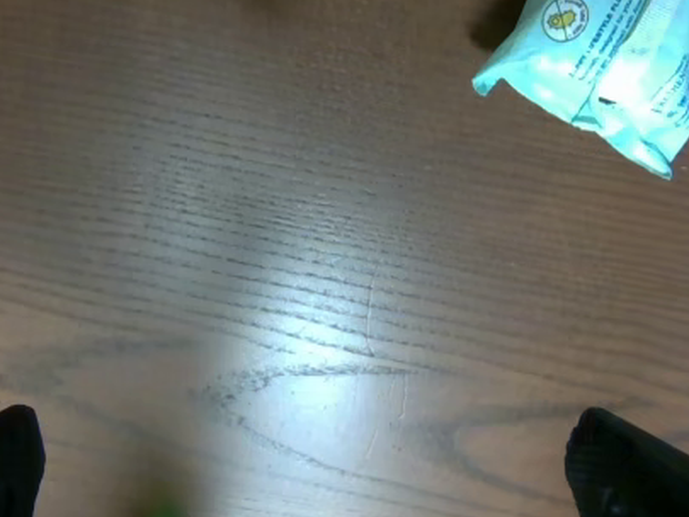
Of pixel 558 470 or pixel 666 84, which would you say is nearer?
pixel 666 84

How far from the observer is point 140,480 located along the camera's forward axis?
0.970 ft

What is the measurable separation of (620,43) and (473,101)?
53 millimetres

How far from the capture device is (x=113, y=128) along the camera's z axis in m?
0.208

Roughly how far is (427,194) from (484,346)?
8.1 centimetres

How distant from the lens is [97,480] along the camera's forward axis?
29.5 centimetres

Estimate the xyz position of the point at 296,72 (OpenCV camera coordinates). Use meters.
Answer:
(-0.018, -0.069, 0.203)

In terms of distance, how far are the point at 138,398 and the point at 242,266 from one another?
94 mm

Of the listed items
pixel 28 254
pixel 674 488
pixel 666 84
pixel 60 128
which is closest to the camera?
pixel 674 488

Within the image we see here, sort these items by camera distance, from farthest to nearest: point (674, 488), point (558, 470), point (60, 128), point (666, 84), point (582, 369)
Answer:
1. point (558, 470)
2. point (582, 369)
3. point (60, 128)
4. point (666, 84)
5. point (674, 488)

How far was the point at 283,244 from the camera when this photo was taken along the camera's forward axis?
23.5cm

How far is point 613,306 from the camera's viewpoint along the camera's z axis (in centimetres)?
25.7

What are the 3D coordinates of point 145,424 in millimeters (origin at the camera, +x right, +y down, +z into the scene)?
(-102, 85, 278)

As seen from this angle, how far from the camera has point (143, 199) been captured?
22.3 centimetres

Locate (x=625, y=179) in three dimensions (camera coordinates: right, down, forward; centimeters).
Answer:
(11.2, -3.2, 22.9)

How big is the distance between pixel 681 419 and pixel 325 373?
0.586 ft

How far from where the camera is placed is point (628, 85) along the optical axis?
0.591 ft

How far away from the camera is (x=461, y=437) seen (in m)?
0.289

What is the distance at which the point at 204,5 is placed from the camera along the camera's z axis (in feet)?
0.625

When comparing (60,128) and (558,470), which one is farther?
(558,470)

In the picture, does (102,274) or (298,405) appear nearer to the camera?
(102,274)

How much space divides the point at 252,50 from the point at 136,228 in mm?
89

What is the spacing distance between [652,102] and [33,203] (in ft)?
0.769
